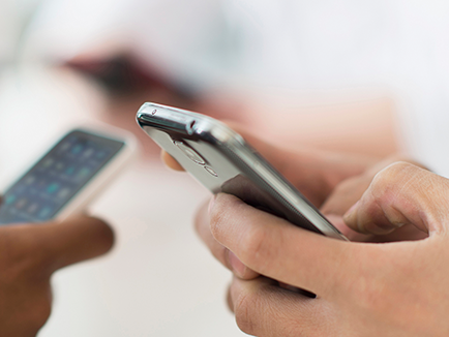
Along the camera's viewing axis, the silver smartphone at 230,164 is 24 centimetres out.
